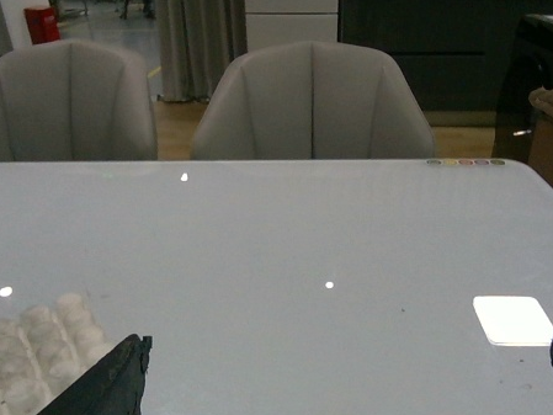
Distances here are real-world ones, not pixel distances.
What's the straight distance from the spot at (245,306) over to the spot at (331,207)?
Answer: about 25.8 centimeters
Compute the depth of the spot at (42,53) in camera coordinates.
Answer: about 106.6 centimeters
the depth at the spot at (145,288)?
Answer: about 56.8 centimeters
